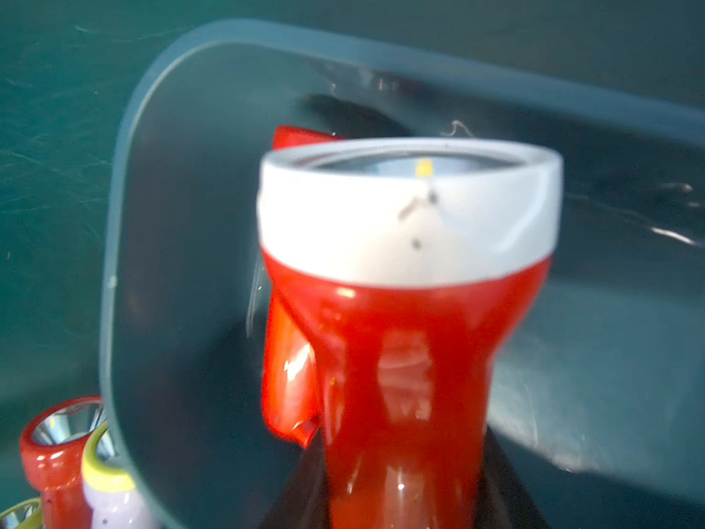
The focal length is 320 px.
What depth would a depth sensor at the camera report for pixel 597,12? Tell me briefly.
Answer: It's roughly 102 millimetres from the lens.
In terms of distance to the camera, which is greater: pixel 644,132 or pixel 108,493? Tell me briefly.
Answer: Looks like pixel 108,493.
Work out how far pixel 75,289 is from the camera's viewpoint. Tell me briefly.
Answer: Depth: 249 millimetres.
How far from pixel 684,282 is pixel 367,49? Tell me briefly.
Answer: Around 127 millimetres.
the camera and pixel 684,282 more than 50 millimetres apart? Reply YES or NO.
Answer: YES
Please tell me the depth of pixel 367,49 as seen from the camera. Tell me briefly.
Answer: About 78 millimetres.
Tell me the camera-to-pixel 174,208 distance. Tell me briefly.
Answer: About 126 millimetres from the camera.
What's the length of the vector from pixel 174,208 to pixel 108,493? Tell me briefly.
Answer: 158 millimetres
